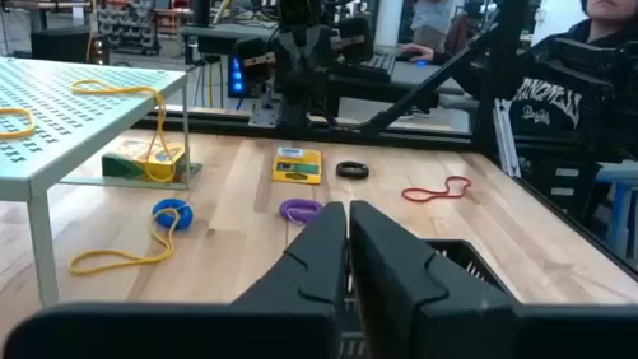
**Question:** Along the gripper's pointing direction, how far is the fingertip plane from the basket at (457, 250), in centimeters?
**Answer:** Around 22 centimeters

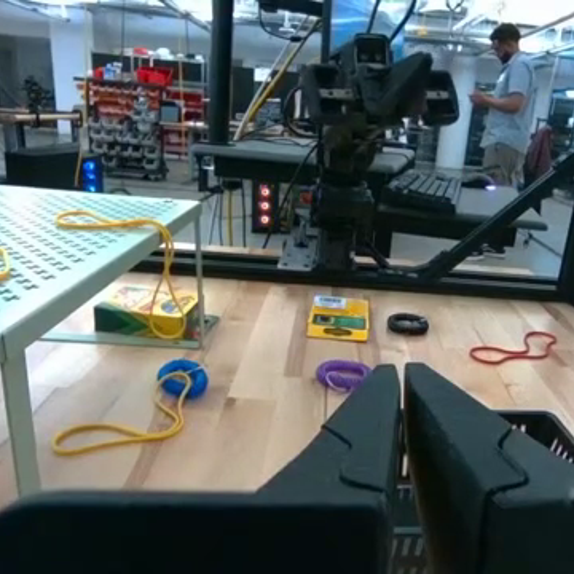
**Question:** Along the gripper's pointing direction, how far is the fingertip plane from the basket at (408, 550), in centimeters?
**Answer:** Around 11 centimeters

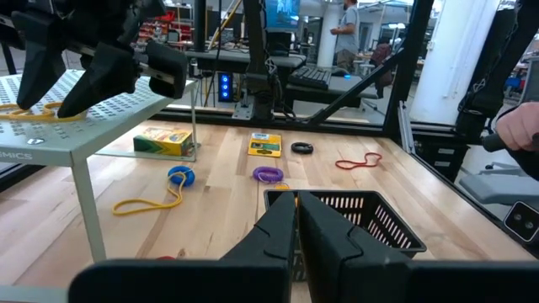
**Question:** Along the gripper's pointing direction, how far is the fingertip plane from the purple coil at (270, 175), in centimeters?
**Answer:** Around 36 centimeters

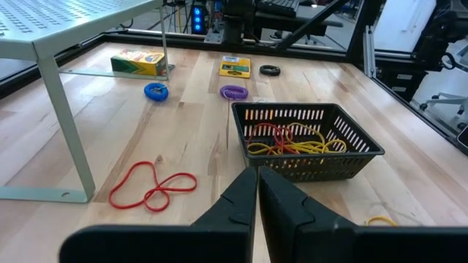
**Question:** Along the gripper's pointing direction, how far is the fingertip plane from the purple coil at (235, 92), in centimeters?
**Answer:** Around 37 centimeters

